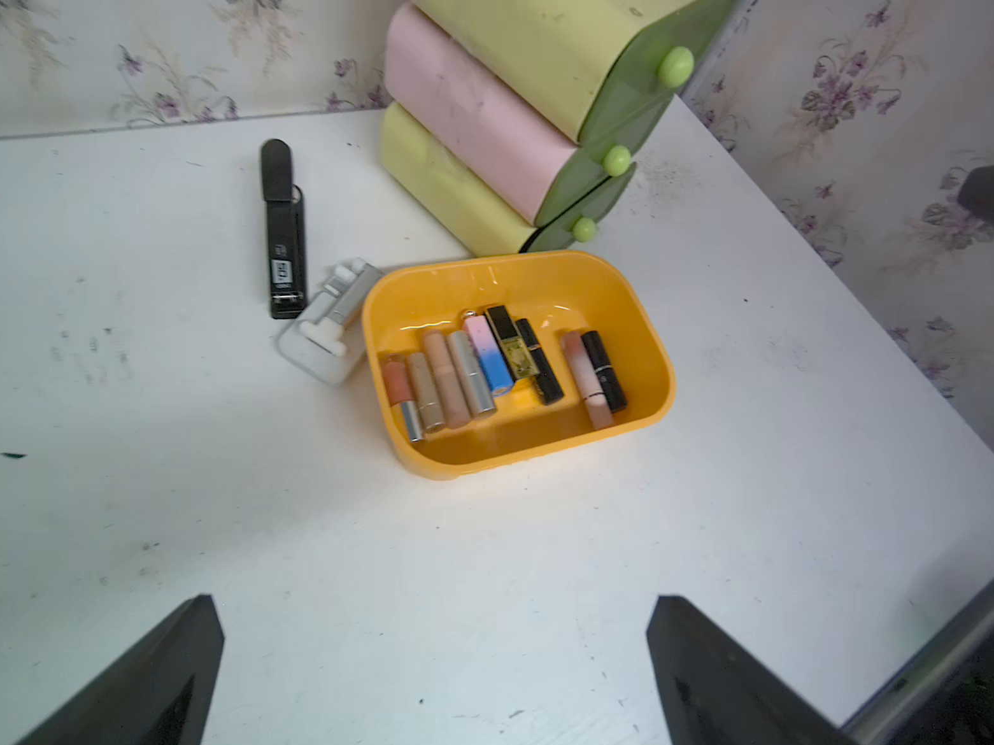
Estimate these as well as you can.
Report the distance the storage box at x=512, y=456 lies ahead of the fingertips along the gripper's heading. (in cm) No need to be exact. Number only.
18

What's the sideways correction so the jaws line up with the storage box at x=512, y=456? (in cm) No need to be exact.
4 to the right

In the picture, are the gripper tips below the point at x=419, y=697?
no

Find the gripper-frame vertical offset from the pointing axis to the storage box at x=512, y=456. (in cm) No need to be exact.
9 down

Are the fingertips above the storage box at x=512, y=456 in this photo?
no

